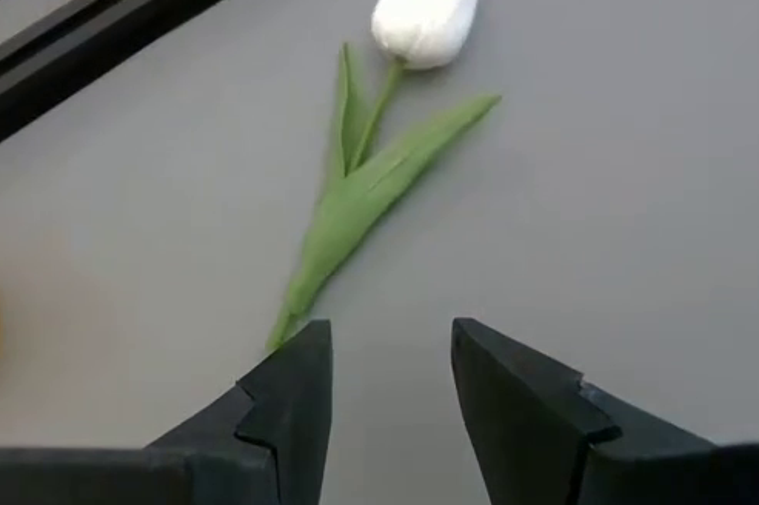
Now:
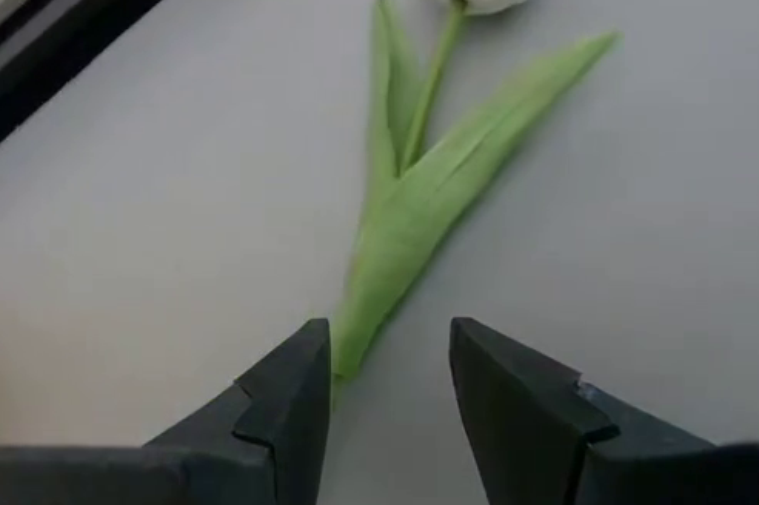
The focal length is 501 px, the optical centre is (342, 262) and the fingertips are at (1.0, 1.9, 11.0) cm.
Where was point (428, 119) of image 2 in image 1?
[372, 137]
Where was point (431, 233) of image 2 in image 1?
[366, 217]
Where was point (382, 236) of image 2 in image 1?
[331, 216]
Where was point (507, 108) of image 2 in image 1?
[426, 136]
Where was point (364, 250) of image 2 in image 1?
[317, 225]
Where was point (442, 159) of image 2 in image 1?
[378, 166]
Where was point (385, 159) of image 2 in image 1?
[338, 163]
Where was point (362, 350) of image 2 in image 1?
[308, 299]
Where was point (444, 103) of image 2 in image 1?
[384, 127]
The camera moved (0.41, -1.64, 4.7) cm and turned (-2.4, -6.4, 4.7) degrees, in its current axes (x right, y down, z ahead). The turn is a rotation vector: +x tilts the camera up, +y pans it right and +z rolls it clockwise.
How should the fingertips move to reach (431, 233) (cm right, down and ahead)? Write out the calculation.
Same point in image 1: (366, 217)
Lens distortion: small
Corrected for the turn = (366, 217) rotated by (2.4, 6.4, -4.7) degrees = (418, 191)
Disparity in y = 191 - 233 = -42 px
Pixels from centre = 191 - 262 = -71 px
Depth = (focal length × move down - pixels from centre × move ahead) / disparity = (501 × (-1.64) - (-71) × 4.7) / (-42) = (-821.64 - (-333.7)) / (-42) = -487.94 / (-42) = 11.6 cm
Right of the camera = (x - centre x) × depth / focal length = (431 - 342) × 11.6 / 501 = 2.1 cm
Down from the camera = (y - centre y) × depth / focal length = (233 - 262) × 11.6 / 501 = -0.7 cm
Offset = (right, down, depth) - fingertips = (2.1, -0.7, 11.6) - (1.0, 1.9, 11.0) = (1.1, -2.6, 0.6) cm
Is that point where the fingertips would close? no
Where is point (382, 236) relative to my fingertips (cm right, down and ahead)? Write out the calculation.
Same point in image 1: (331, 216)
Lens distortion: small
Corrected for the turn = (331, 216) rotated by (2.4, 6.4, -4.7) degrees = (382, 193)
Disparity in y = 193 - 236 = -43 px
Pixels from centre = 193 - 262 = -69 px
Depth = (focal length × move down - pixels from centre × move ahead) / disparity = (501 × (-1.64) - (-69) × 4.7) / (-43) = (-821.64 - (-324.3)) / (-43) = -497.34 / (-43) = 11.6 cm
Right of the camera = (x - centre x) × depth / focal length = (382 - 342) × 11.6 / 501 = 0.9 cm
Down from the camera = (y - centre y) × depth / focal length = (236 - 262) × 11.6 / 501 = -0.6 cm
Offset = (right, down, depth) - fingertips = (0.9, -0.6, 11.6) - (1.0, 1.9, 11.0) = (-0.1, -2.5, 0.6) cm
Is that point where the fingertips would close? no
